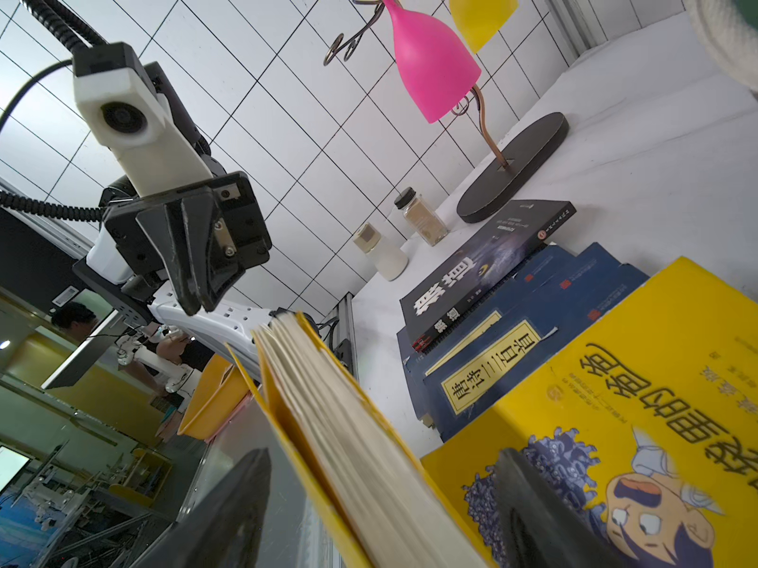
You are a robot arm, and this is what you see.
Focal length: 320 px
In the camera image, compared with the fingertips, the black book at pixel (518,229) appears higher.
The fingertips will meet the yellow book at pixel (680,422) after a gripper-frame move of 5.9 inches to the right, 1.7 inches down and 2.1 inches forward.
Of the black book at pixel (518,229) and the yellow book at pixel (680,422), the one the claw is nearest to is the yellow book.
